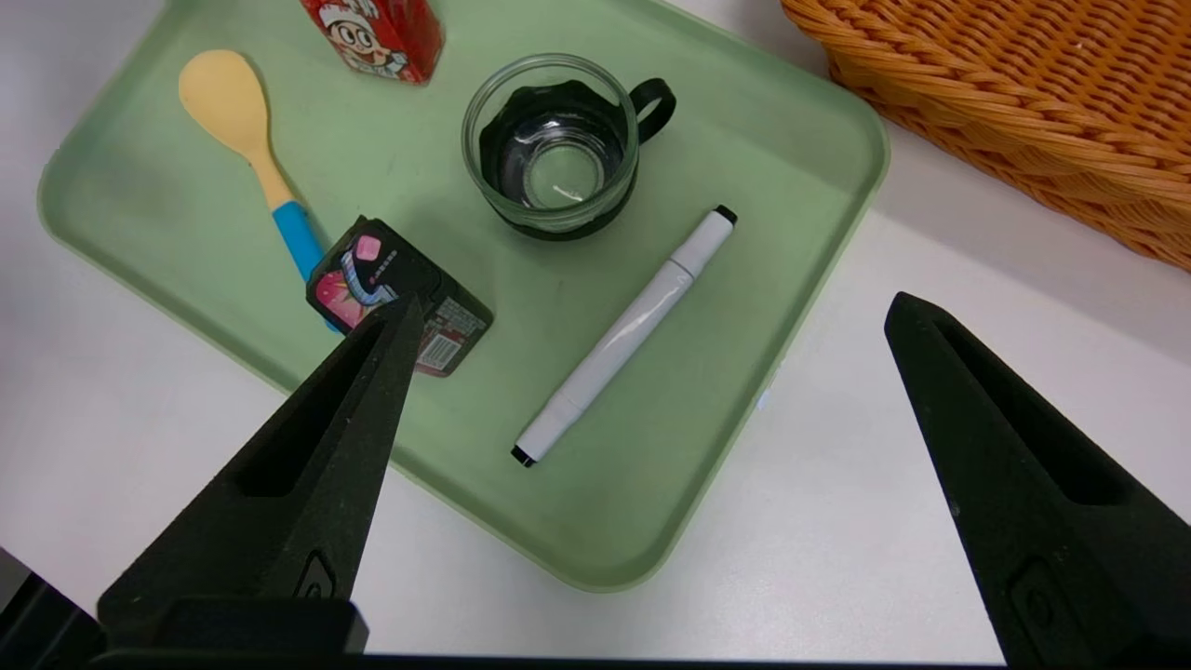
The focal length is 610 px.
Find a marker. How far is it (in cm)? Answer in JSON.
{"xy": [634, 325], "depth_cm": 28.0}
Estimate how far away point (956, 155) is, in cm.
29.9
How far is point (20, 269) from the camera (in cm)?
32.4
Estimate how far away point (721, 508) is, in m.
0.28
